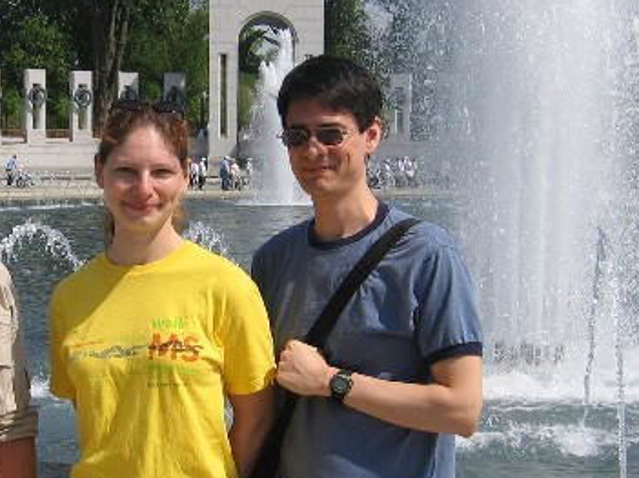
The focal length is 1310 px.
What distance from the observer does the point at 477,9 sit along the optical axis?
12744 mm

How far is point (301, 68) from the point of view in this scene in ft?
10.0

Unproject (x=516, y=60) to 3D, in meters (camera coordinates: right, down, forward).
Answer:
(1.83, -1.67, 12.49)

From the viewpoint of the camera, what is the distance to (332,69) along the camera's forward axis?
3.00 meters

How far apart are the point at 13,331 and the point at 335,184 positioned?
31.8 inches

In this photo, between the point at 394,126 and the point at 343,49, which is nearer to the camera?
the point at 394,126

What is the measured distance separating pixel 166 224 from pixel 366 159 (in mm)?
505

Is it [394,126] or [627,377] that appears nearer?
[627,377]

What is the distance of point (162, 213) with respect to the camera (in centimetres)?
290

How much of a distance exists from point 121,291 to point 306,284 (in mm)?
410

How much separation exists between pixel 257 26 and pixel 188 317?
5415cm

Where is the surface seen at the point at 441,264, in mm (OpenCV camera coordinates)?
(254, 53, 2817)

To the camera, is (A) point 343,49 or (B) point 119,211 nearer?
(B) point 119,211

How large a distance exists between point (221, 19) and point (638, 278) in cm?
3747

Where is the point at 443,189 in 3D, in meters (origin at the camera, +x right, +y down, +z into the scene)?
(1.26, -0.51, 13.70)

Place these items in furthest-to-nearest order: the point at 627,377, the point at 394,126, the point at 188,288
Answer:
1. the point at 394,126
2. the point at 627,377
3. the point at 188,288

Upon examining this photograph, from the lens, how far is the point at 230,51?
4940cm

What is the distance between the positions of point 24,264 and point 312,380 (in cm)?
1608

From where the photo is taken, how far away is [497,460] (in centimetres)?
820

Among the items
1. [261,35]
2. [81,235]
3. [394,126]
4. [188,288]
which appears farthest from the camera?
[261,35]

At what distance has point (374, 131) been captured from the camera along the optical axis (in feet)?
9.96

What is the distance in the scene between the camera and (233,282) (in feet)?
9.24

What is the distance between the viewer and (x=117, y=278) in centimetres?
289
